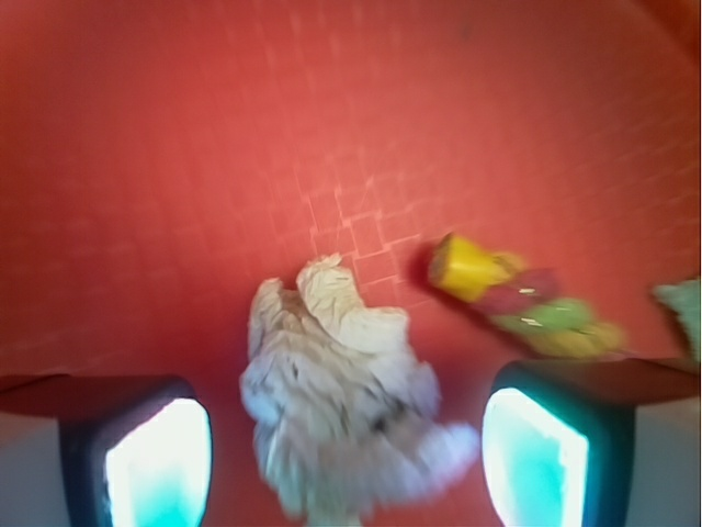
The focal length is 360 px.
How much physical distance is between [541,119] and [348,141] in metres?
0.055

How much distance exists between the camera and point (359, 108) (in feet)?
0.295

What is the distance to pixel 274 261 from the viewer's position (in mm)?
86

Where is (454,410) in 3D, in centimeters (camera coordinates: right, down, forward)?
(3.1, 3.6, 9.1)

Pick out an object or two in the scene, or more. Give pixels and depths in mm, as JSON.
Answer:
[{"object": "paper", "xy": [340, 406], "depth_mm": 62}]

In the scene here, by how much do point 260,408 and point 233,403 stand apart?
0.025 metres

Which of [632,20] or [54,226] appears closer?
[54,226]

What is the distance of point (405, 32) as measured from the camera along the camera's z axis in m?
0.092

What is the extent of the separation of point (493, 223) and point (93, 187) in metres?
0.099

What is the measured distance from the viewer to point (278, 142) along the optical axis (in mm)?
87

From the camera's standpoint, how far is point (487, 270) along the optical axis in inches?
3.05

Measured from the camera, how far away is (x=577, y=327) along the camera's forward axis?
80 millimetres

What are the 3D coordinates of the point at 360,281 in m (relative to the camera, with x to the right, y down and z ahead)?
(0.007, 0.003, 0.089)

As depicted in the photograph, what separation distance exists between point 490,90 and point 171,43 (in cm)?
8.3

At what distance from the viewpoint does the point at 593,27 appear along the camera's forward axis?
0.100 m

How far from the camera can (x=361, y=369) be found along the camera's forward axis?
63mm
